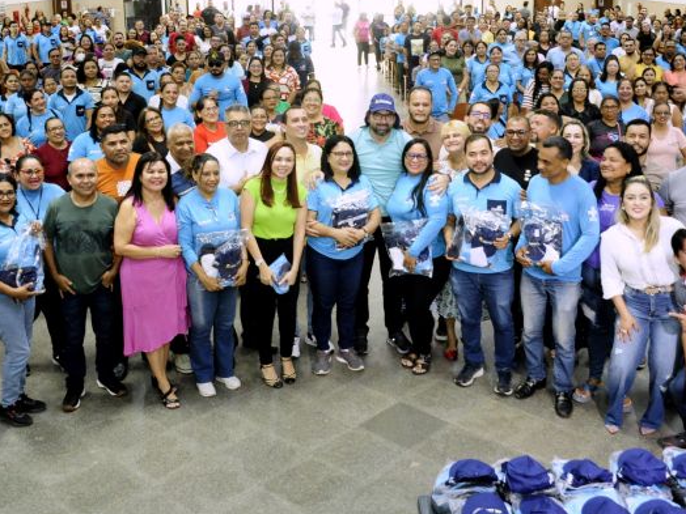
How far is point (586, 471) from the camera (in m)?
3.023
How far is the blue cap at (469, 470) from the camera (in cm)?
300.8
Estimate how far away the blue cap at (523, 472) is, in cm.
296.1
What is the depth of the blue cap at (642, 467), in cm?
303.5
